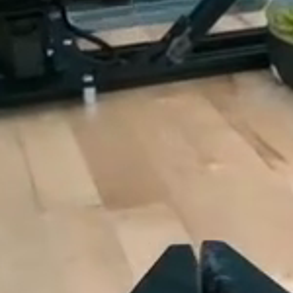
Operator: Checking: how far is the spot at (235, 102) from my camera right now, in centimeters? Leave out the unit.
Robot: 61.8
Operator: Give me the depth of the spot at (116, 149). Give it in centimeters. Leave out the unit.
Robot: 54.2
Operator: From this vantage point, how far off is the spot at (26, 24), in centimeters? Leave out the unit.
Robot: 59.7
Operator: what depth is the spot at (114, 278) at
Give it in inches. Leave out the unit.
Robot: 15.8
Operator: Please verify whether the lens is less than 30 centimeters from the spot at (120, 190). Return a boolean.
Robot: False
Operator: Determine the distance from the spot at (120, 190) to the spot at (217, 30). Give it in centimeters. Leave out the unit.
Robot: 31.3
